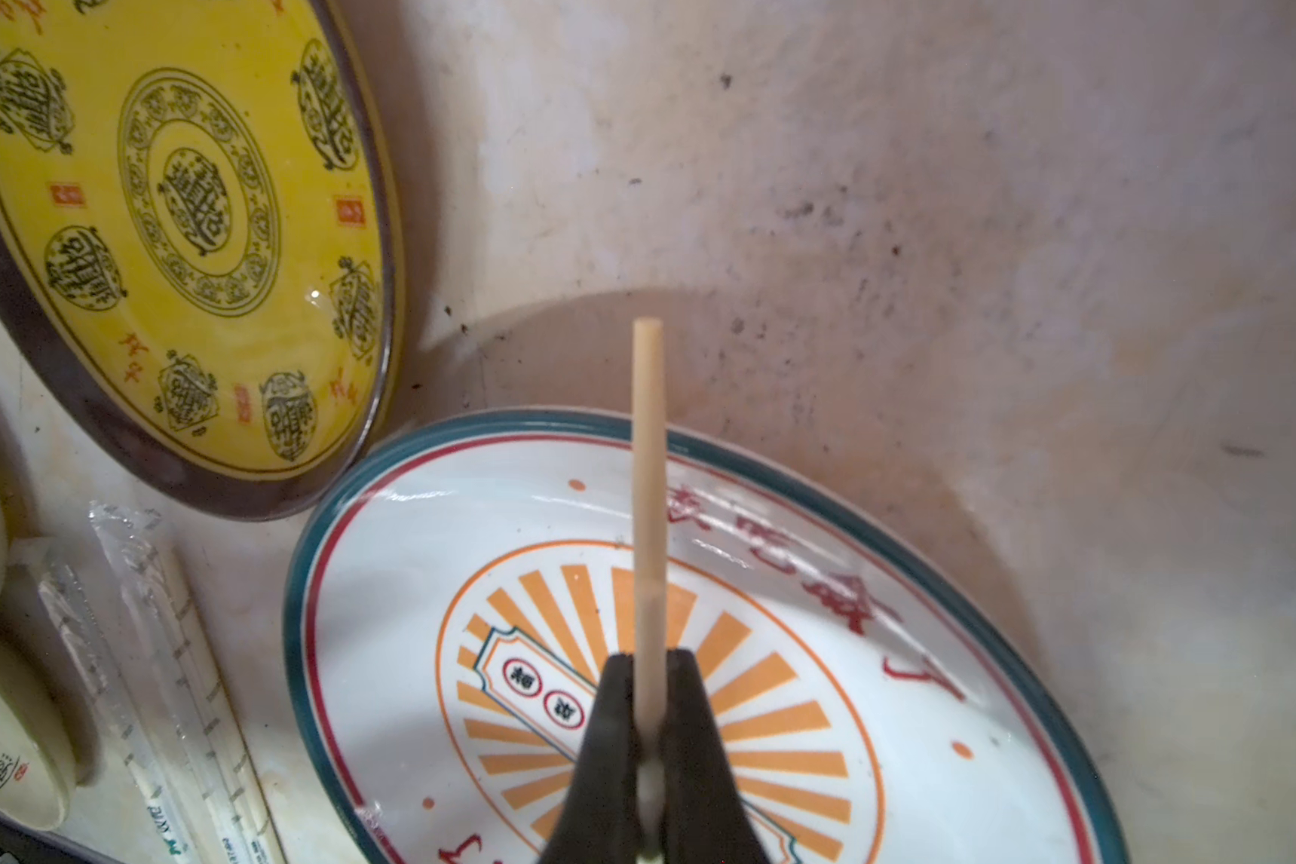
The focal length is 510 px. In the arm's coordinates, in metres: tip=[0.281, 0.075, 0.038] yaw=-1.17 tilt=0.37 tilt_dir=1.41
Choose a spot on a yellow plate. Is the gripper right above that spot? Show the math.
Yellow plate: pixel (170, 148)
Where the gripper would land: (684, 606)
Offset right in the picture ~ -0.137 m
Offset up in the picture ~ 0.099 m
Picture right, in the arm's axes = (cos(yaw), sin(yaw)) = (cos(-1.17), sin(-1.17)) = (0.390, -0.921)
Picture up, in the arm's axes = (-sin(yaw), cos(yaw)) = (0.921, 0.390)
Move = offset right * picture right + offset up * picture up = -0.137 * (0.390, -0.921) + 0.099 * (0.921, 0.390) = (0.038, 0.165) m
Goal = tip + move = (0.281, 0.075) + (0.038, 0.165) = (0.319, 0.240) m
Length of the move = sqrt(0.038**2 + 0.165**2) = 0.169 m
Lined up (within 0.02 m)? 0.169 >= 0.02, so no
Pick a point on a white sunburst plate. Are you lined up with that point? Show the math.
White sunburst plate: pixel (904, 751)
Where the gripper would land: (684, 606)
Offset right in the picture ~ 0.051 m
Offset up in the picture ~ -0.021 m
Picture right, in the arm's axes = (cos(yaw), sin(yaw)) = (cos(-1.17), sin(-1.17)) = (0.390, -0.921)
Picture up, in the arm's axes = (-sin(yaw), cos(yaw)) = (0.921, 0.390)
Move = offset right * picture right + offset up * picture up = 0.051 * (0.390, -0.921) + (-0.021) * (0.921, 0.390) = (0.001, -0.055) m
Goal = tip + move = (0.281, 0.075) + (0.001, -0.055) = (0.282, 0.020) m
Length of the move = sqrt(0.001**2 + (-0.055)**2) = 0.055 m
Lined up (within 0.02 m)? 0.055 >= 0.02, so no
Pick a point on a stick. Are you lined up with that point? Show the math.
Stick: pixel (648, 635)
Where the gripper would land: (684, 606)
Offset right in the picture ~ 0.003 m
Offset up in the picture ~ 0.020 m, after correcting for the viewing angle (in raw pixels, the point is below the landing spot)
Picture right, in the arm's axes = (cos(yaw), sin(yaw)) = (cos(-1.17), sin(-1.17)) = (0.390, -0.921)
Picture up, in the arm's axes = (-sin(yaw), cos(yaw)) = (0.921, 0.390)
Move = offset right * picture right + offset up * picture up = 0.003 * (0.390, -0.921) + 0.020 * (0.921, 0.390) = (0.020, 0.005) m
Goal = tip + move = (0.281, 0.075) + (0.020, 0.005) = (0.301, 0.080) m
Length of the move = sqrt(0.020**2 + 0.005**2) = 0.021 m
Lined up (within 0.02 m)? 0.021 >= 0.02, so no
